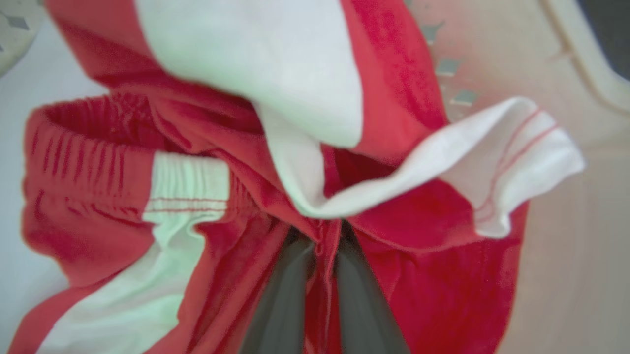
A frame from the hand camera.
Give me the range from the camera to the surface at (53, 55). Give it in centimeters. 9.4
